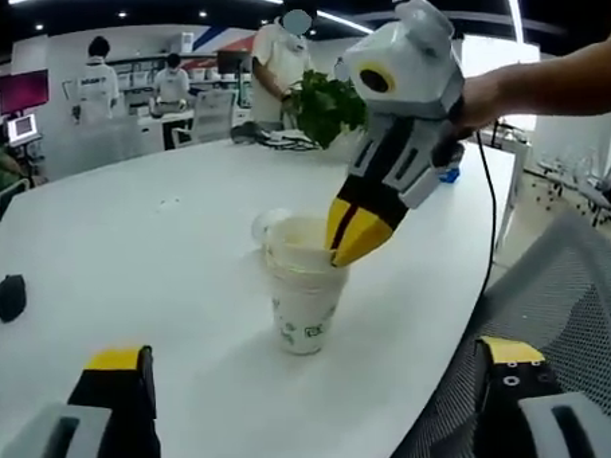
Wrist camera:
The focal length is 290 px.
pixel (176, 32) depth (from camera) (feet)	13.9
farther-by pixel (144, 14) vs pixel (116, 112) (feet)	4.8
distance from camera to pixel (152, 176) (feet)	2.5
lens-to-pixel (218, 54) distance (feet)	11.5
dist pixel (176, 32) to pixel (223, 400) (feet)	20.4
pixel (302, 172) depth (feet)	2.7
